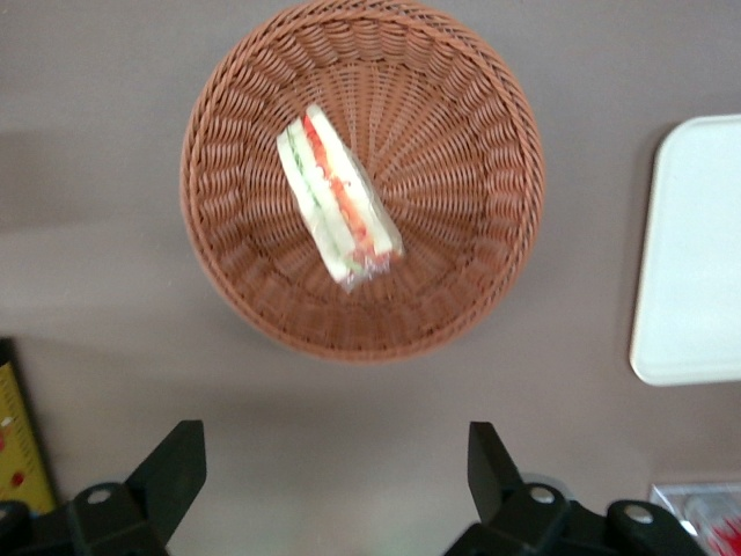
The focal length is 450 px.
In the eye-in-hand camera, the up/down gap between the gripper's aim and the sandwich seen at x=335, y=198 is 9 cm up.
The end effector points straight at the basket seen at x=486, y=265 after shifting 11 cm right and 3 cm up.
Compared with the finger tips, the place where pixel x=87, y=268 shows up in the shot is higher.
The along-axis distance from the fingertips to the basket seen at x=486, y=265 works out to 24 cm.
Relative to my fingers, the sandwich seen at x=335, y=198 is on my left.
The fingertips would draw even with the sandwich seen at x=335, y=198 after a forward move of 17 cm.
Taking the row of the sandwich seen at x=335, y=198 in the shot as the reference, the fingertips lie below it.
